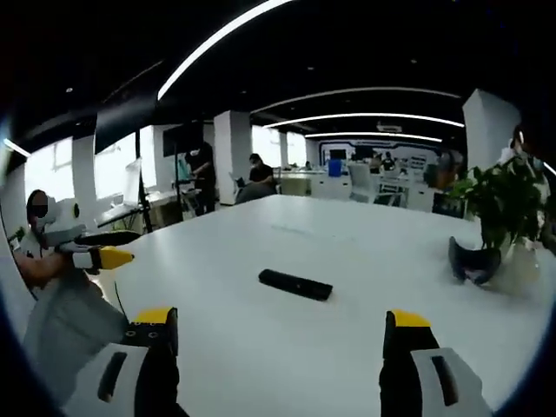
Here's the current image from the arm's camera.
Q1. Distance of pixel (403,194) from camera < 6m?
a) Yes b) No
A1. a)

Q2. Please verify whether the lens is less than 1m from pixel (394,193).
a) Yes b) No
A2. b)

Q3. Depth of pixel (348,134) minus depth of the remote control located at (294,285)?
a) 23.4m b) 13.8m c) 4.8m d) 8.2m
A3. c)

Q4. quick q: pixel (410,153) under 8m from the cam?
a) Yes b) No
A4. a)

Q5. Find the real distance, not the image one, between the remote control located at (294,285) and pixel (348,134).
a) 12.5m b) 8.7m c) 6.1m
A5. c)

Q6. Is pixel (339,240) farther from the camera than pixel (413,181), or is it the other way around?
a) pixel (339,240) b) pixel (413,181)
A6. b)

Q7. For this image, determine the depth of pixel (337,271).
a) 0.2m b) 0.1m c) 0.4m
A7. c)

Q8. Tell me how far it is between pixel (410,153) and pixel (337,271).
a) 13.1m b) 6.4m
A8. b)

